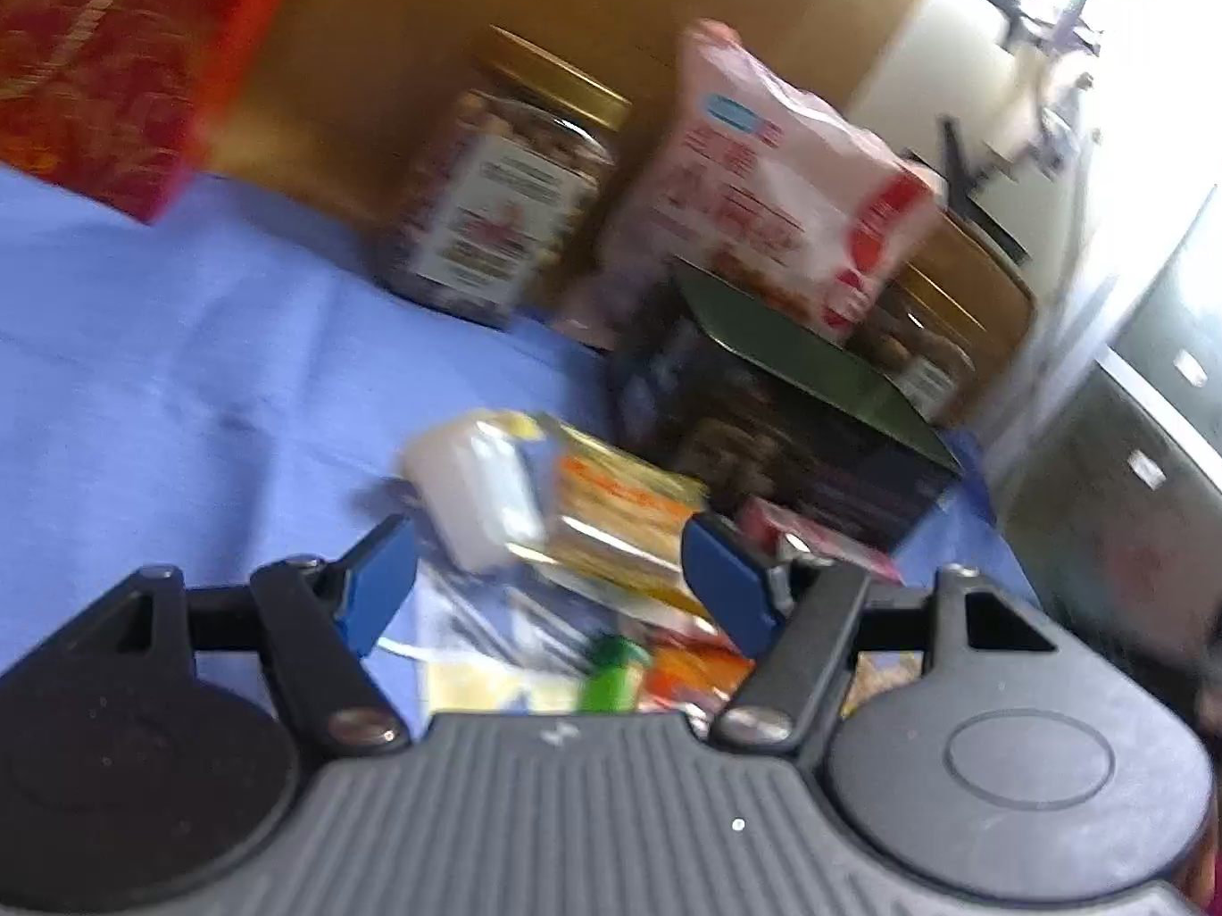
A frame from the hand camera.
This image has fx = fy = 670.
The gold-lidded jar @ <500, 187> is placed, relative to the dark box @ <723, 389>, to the left in this shot.
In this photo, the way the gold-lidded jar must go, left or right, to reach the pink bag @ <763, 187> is right.
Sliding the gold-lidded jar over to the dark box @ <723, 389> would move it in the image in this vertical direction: down.
